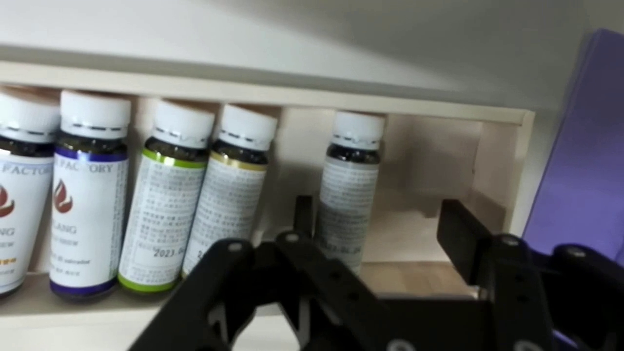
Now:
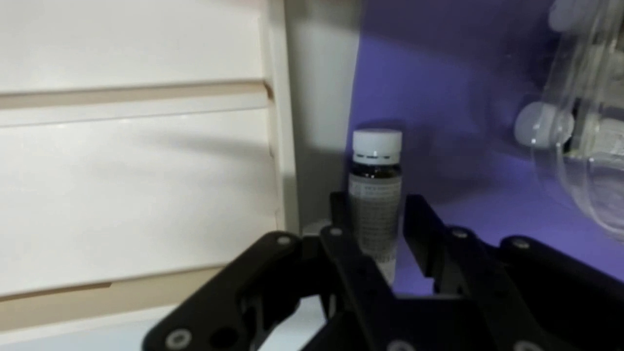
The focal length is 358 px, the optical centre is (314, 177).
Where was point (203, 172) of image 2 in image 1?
hidden
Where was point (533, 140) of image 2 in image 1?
out of view
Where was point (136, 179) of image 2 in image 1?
hidden
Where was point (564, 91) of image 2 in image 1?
out of view
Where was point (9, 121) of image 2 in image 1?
hidden
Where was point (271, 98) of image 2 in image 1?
hidden
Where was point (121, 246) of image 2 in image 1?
out of view
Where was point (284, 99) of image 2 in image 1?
hidden
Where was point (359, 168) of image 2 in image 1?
moved
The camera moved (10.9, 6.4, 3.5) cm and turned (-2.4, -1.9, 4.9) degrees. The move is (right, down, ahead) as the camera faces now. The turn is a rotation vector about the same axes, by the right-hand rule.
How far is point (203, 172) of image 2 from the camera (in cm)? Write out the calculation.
Match in image 1: hidden, so can't triangulate
Depth by eye ≈ 16.8 cm
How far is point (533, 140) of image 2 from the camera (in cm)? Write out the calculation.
Match in image 1: out of view, so can't triangulate
Depth by eye ≈ 17.5 cm
